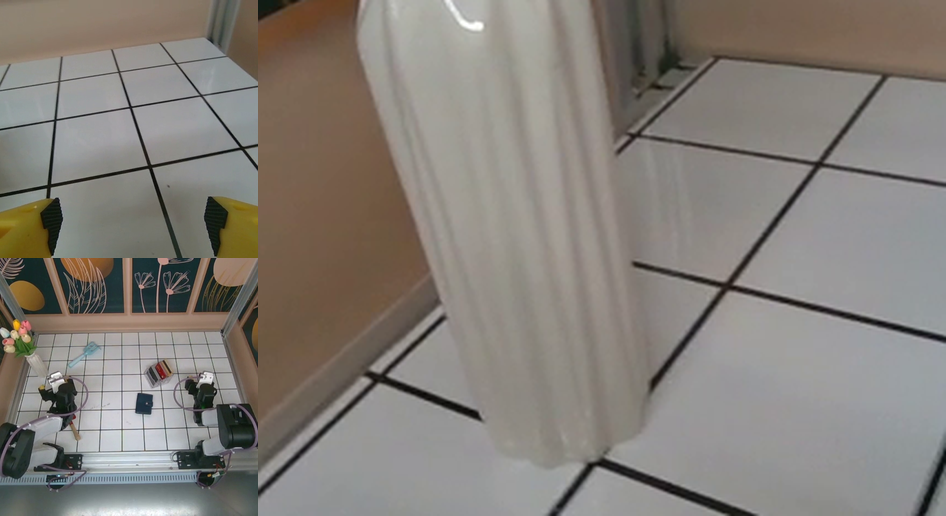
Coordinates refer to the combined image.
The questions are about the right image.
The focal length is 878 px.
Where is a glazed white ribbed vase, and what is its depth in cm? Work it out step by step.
Position in the image: (491, 131)
Endpoints: (388, 144), (603, 84)
Size in the image = √((603 - 388)² + (144 - 84)²) = 223 px
True size ≈ 5.7 cm
Depth = focal length · true size / size in the image = 878 · 5.7 / 223 = 22.4 cm
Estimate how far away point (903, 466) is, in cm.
27.0
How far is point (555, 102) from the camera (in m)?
0.210
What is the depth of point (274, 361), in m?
0.377
